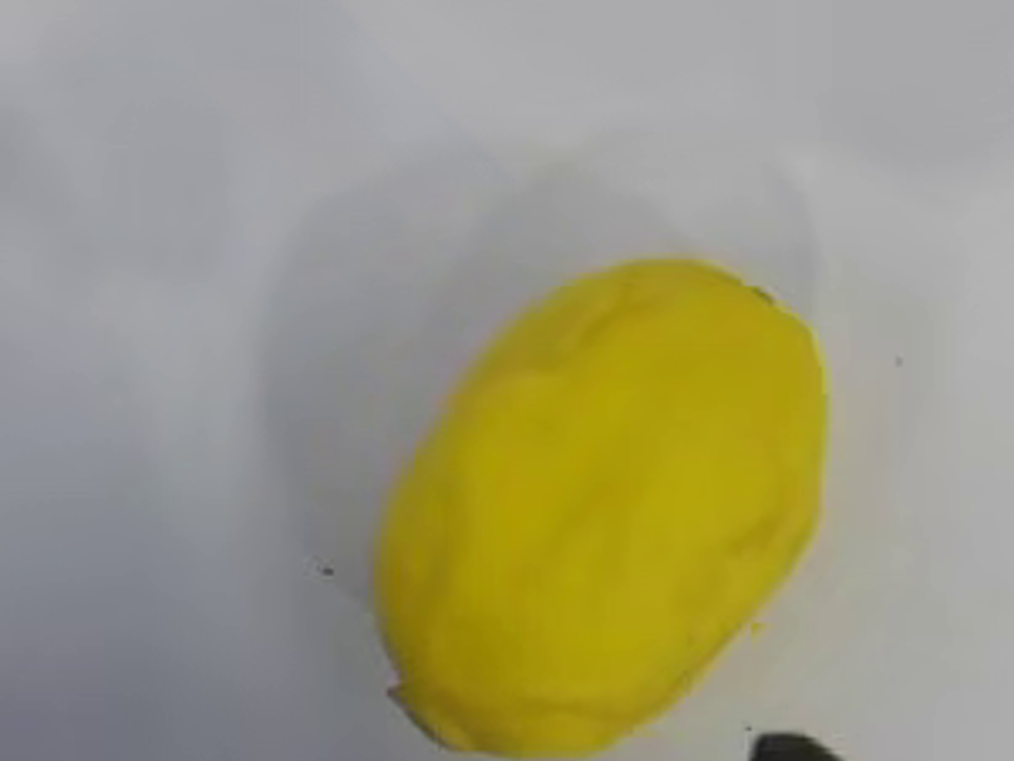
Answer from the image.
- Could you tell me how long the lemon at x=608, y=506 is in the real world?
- roughly 2.7 inches
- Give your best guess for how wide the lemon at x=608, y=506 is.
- roughly 1.8 inches
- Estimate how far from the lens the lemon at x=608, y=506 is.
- roughly 7.7 inches
